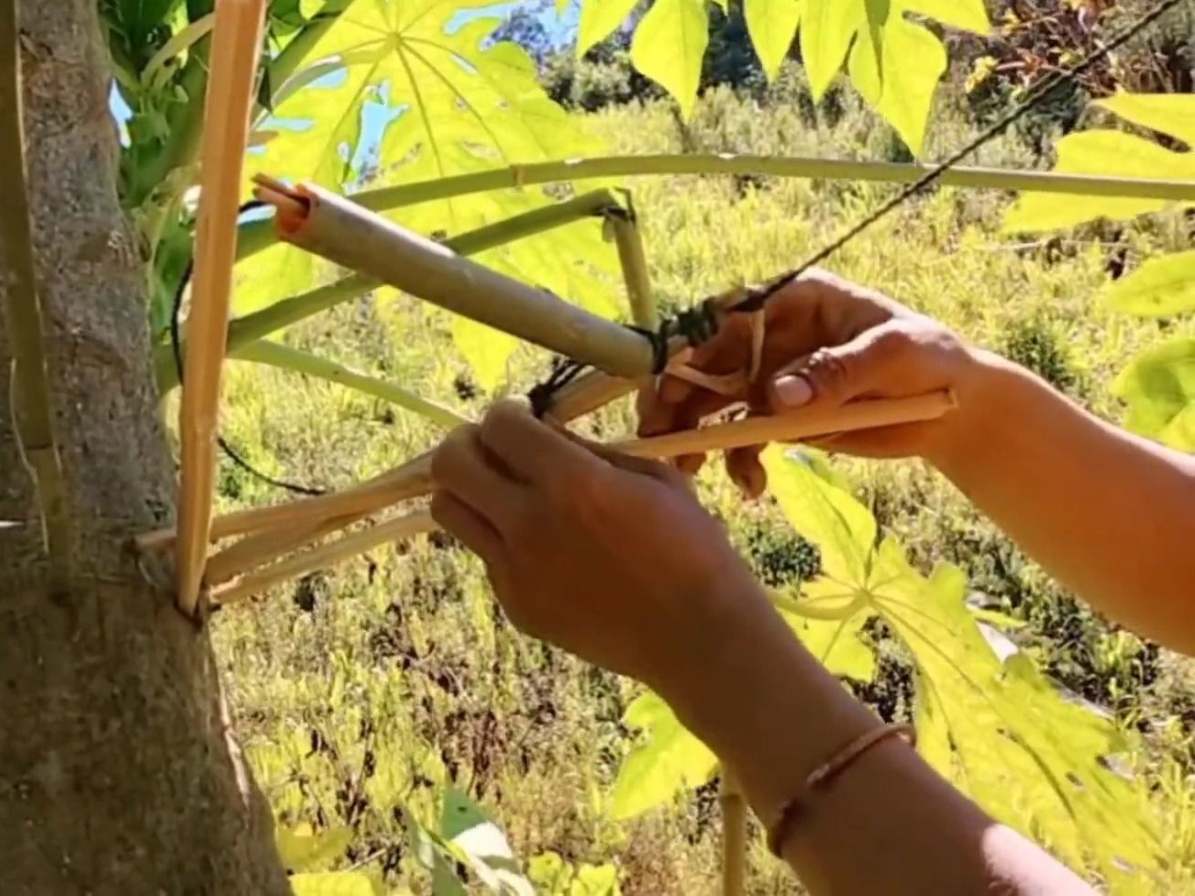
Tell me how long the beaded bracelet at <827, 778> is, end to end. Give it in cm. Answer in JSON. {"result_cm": 7.6}
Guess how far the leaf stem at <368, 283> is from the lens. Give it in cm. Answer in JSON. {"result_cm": 123.8}
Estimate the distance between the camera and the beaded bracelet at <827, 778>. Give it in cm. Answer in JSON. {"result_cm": 101.7}
